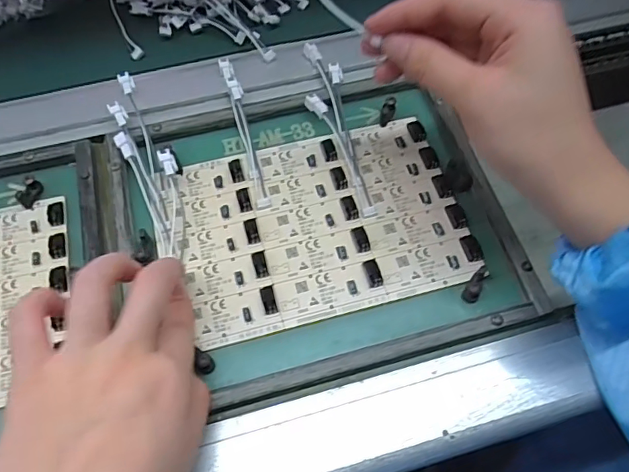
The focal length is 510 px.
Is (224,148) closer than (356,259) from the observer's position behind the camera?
No

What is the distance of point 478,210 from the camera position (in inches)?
13.07

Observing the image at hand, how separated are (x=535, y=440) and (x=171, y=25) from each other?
499 mm

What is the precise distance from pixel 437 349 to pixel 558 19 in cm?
17.4

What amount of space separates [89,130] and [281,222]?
149 millimetres

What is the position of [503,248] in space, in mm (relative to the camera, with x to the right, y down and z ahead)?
(117, 8, 316)

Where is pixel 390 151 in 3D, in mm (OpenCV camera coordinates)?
(53, -59, 356)

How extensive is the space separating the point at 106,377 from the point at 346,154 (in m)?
0.206

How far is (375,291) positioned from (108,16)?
0.302 meters

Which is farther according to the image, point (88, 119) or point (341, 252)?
point (88, 119)

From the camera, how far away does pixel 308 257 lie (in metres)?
0.320

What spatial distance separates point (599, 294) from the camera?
231 millimetres

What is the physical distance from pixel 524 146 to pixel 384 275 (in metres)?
0.115

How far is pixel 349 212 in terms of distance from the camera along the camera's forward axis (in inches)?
13.11

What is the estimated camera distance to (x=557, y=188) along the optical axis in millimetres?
240

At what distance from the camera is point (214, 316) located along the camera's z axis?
0.995ft

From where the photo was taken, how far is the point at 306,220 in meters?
0.332

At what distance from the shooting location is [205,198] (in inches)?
13.38

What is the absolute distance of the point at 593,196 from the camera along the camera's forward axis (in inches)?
9.34

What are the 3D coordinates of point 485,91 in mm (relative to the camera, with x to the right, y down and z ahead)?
(79, -66, 236)

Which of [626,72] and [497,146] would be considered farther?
[626,72]

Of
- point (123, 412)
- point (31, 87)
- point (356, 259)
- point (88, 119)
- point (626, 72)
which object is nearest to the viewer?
point (123, 412)

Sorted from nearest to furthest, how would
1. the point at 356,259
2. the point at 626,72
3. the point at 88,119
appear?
1. the point at 356,259
2. the point at 88,119
3. the point at 626,72
